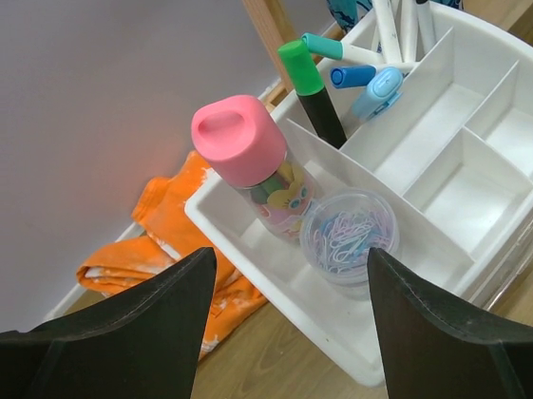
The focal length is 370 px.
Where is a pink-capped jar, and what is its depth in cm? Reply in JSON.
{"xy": [237, 136], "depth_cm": 18.4}
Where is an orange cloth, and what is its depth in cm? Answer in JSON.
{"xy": [127, 262], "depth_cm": 50.1}
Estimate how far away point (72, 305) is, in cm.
60.8
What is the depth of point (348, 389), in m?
0.421
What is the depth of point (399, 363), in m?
0.104
